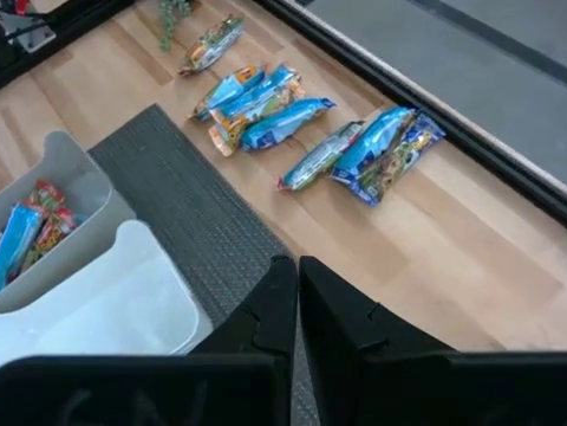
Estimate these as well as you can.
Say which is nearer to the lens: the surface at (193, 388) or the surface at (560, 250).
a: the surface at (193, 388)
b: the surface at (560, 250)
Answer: a: the surface at (193, 388)
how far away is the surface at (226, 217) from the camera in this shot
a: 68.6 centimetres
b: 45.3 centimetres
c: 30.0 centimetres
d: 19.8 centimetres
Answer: b: 45.3 centimetres
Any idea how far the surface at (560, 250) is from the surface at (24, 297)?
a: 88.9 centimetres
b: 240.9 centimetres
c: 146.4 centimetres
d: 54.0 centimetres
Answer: d: 54.0 centimetres
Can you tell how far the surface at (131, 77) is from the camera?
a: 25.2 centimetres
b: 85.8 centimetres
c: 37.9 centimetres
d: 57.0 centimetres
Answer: d: 57.0 centimetres
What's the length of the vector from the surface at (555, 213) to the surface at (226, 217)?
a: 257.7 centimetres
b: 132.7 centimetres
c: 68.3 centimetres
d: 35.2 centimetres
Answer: d: 35.2 centimetres
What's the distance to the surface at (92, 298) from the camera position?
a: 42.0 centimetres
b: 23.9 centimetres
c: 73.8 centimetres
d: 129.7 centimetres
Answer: a: 42.0 centimetres
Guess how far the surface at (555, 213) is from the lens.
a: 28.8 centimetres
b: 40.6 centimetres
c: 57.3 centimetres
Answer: b: 40.6 centimetres
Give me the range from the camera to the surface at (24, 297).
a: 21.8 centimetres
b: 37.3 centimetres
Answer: b: 37.3 centimetres
